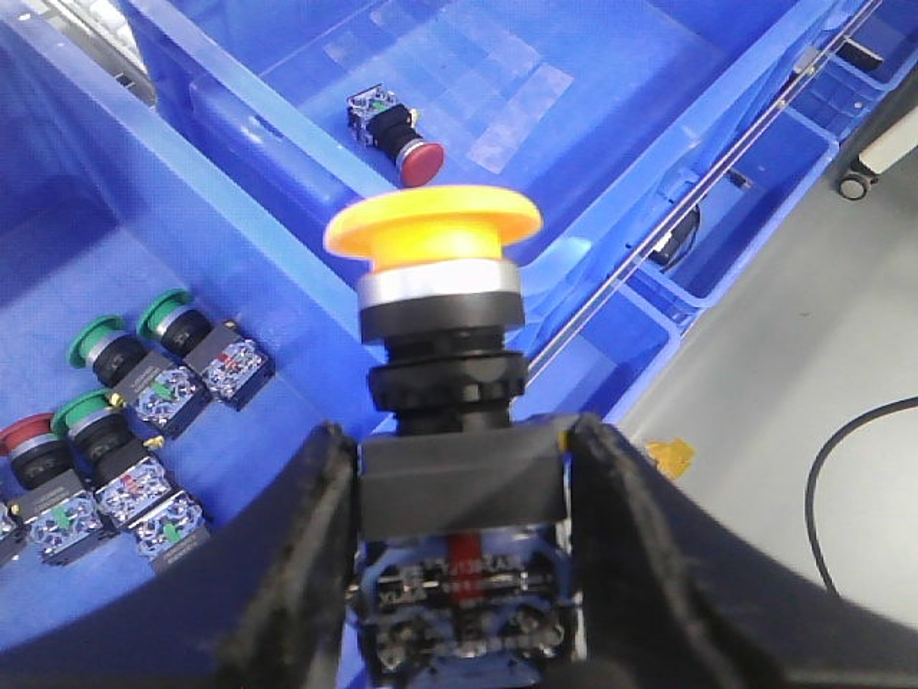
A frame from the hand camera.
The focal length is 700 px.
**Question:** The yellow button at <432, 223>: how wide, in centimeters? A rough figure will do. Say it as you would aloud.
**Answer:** one centimetre

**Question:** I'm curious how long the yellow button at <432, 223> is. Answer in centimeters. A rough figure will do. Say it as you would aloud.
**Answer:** three centimetres

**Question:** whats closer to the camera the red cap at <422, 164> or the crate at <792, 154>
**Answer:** the red cap

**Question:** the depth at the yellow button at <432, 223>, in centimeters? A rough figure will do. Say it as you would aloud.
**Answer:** eleven centimetres

